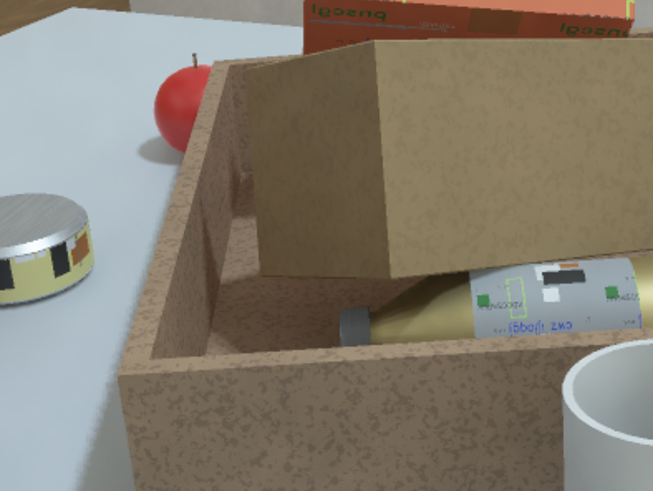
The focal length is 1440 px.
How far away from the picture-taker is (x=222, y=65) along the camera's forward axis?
89.3 cm

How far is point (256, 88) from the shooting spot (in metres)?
0.670

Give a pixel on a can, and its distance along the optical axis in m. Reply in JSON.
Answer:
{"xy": [24, 247], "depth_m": 0.763}

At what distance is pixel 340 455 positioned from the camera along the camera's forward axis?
552 millimetres

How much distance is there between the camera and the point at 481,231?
0.617 m

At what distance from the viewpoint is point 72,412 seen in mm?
667

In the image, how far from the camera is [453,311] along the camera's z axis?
0.610m

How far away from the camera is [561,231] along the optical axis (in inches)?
25.24

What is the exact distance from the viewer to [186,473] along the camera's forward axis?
557mm
